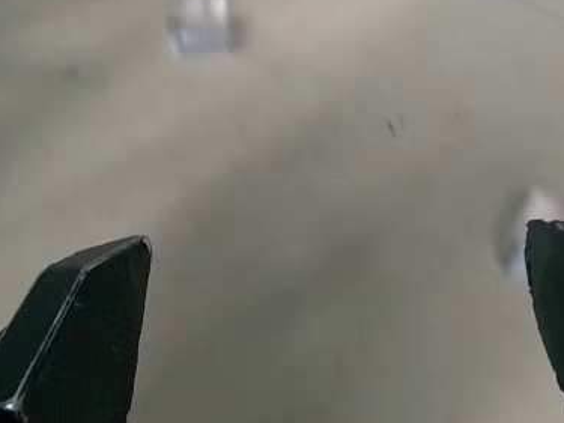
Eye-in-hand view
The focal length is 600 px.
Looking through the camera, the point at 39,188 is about 256 mm away.
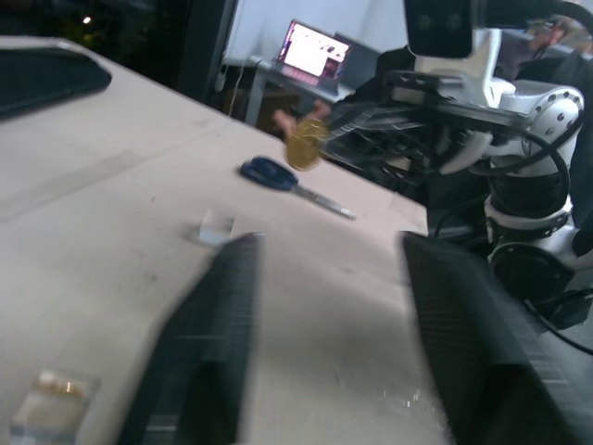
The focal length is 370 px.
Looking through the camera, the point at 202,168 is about 467 mm away.
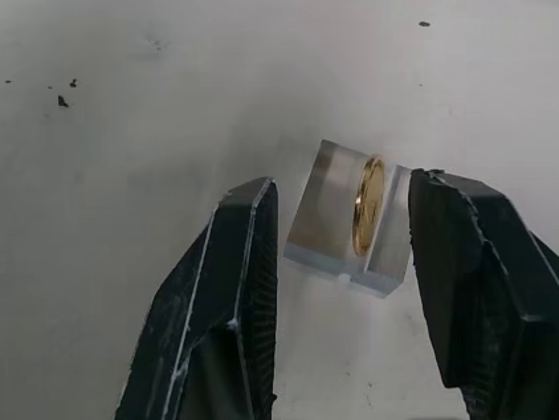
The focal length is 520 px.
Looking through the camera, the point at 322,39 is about 167 mm away.
